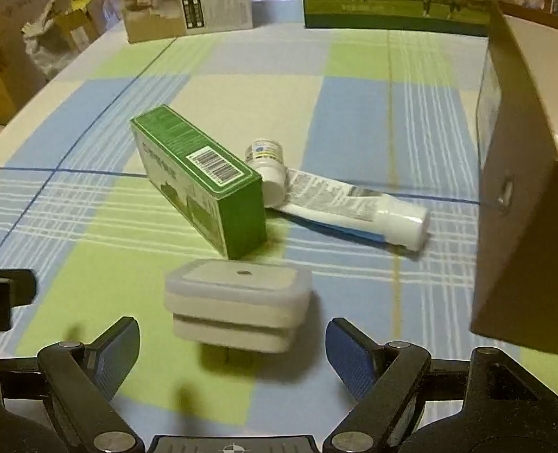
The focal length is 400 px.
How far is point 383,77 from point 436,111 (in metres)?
0.078

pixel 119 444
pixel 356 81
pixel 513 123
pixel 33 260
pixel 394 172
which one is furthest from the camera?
pixel 356 81

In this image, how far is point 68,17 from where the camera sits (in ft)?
2.868

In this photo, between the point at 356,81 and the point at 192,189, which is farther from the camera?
the point at 356,81

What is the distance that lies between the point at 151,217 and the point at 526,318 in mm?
249

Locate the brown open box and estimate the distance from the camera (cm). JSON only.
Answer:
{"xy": [522, 200], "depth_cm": 16.0}

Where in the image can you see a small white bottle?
(267, 166)

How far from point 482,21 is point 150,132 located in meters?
0.502

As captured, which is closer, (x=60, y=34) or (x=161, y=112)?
(x=161, y=112)

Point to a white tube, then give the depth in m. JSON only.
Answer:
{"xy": [354, 208], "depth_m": 0.251}

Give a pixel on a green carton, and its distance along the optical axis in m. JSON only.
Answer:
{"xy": [200, 179], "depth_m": 0.221}

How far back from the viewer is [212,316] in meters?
0.170

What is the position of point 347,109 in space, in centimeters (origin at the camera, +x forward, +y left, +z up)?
(36.4, -6.5, 10.8)

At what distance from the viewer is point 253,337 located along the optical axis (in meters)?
0.170

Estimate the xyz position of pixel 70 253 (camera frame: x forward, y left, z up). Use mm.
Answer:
(261, 147, -19)

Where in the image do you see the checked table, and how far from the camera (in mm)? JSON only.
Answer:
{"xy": [354, 108], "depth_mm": 367}

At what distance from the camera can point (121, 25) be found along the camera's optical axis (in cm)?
58.5

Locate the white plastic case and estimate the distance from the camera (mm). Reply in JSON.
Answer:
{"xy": [238, 304], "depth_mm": 168}

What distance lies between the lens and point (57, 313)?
22.4cm

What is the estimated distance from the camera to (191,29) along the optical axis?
513mm

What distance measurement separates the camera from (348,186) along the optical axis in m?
0.272

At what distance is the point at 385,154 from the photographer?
0.318m

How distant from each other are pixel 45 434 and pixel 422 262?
0.230 metres
